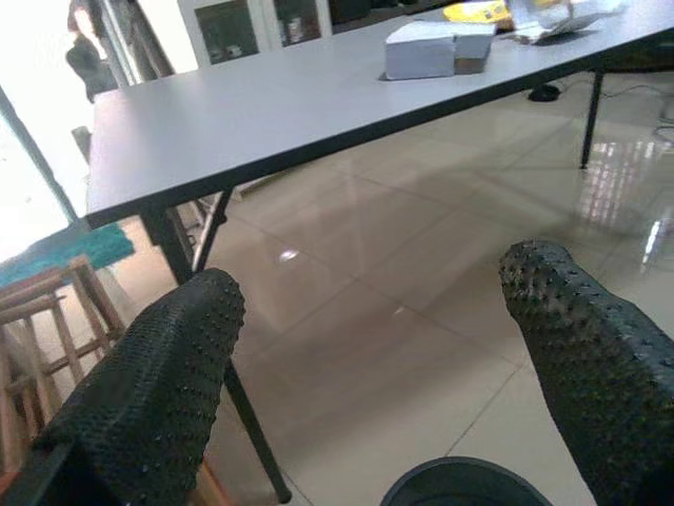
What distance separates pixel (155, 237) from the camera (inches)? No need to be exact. Estimated at 20 inches.
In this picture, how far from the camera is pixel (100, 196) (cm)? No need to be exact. I'd estimate 48 centimetres.
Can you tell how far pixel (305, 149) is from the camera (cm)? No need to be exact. 50 centimetres, roughly.
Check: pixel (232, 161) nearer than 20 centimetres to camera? No
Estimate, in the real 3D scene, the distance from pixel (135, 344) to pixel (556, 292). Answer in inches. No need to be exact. I'd say 3 inches.
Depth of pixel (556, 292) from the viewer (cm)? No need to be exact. That's 8 centimetres.
